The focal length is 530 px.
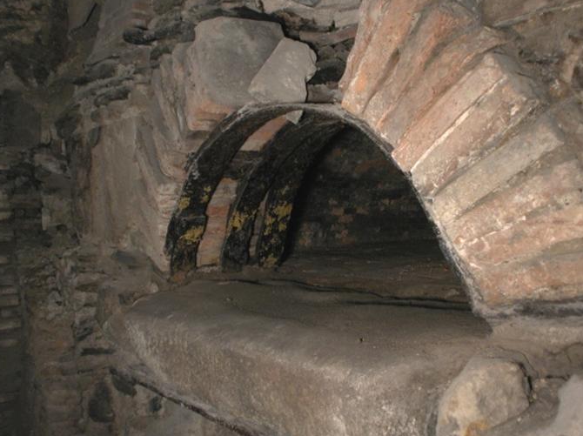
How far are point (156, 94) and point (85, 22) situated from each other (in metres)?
1.12

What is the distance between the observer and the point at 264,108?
1.86 metres

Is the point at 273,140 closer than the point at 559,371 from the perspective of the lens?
No

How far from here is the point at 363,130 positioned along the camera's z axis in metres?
1.53

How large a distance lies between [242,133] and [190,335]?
2.65 ft

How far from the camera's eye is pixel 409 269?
2.76 meters

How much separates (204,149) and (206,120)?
0.51 ft

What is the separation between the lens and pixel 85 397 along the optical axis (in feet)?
9.66

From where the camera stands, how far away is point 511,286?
1.25 m

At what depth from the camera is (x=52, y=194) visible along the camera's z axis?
332 centimetres

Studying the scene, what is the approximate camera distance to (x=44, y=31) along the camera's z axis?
3264 millimetres

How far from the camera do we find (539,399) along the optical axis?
45.9 inches

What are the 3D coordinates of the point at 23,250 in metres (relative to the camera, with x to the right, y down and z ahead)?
(-1.67, 0.20, 3.30)

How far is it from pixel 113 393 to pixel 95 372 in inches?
8.1

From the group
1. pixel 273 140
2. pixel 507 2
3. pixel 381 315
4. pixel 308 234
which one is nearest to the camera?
pixel 507 2

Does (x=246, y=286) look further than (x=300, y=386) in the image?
Yes

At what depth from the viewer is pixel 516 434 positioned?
44.2 inches

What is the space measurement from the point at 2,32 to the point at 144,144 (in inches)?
62.4

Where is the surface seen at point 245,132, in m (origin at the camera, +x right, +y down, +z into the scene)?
(-0.18, -0.34, 2.12)

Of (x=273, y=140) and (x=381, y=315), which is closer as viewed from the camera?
(x=381, y=315)

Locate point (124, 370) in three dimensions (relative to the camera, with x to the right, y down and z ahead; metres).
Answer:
(-0.79, 0.73, 2.53)

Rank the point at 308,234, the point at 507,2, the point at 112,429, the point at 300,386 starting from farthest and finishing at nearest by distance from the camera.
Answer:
the point at 308,234 → the point at 112,429 → the point at 300,386 → the point at 507,2

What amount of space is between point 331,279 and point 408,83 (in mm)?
1440
